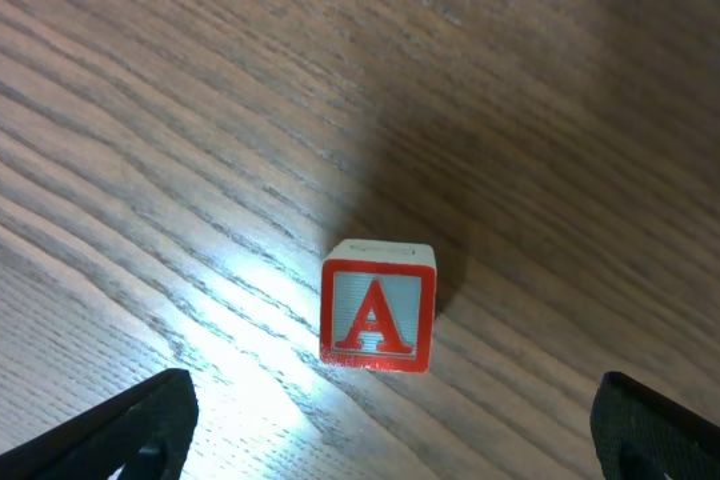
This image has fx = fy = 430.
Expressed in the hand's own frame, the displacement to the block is 0 cm left, 2 cm up and 3 cm forward.
